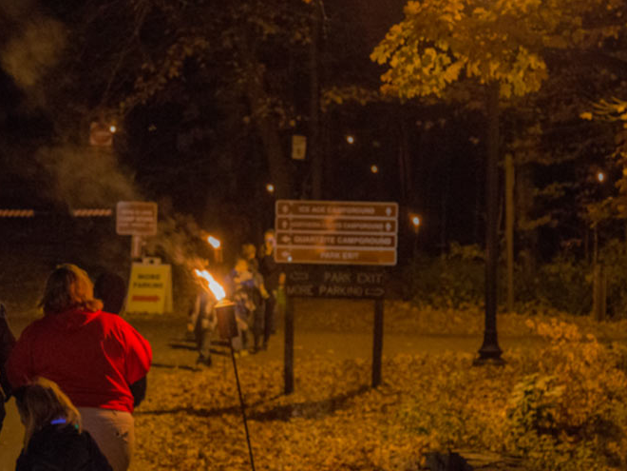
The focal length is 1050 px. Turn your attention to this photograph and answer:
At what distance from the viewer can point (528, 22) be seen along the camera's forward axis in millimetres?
8670

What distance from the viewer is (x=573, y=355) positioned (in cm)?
1104

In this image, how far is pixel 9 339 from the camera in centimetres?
639

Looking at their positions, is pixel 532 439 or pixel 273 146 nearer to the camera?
pixel 532 439

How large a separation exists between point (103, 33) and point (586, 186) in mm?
14311

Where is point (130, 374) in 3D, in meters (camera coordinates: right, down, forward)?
(-0.97, 0.73, 5.49)

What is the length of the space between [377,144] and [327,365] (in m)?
23.3

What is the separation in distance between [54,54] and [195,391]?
14382mm

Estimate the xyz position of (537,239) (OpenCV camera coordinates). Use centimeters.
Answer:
(634, 11, 3022)

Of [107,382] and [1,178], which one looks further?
[1,178]

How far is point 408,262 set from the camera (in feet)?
98.3

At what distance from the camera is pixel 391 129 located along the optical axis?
130 ft

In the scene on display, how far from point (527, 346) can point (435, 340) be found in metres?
2.02

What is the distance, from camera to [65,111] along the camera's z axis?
2753 centimetres

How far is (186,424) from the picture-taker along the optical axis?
1114cm

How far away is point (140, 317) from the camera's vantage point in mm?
21963

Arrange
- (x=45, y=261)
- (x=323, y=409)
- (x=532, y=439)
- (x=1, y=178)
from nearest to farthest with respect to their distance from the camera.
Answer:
(x=532, y=439), (x=323, y=409), (x=45, y=261), (x=1, y=178)

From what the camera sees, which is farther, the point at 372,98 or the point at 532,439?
the point at 372,98

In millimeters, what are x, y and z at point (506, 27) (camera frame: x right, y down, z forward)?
(1374, -1482, 7625)

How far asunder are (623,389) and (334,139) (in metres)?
25.2

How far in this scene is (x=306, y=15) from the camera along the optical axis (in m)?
23.5

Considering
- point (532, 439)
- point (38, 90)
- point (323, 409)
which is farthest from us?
point (38, 90)

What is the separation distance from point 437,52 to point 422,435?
11.8 feet
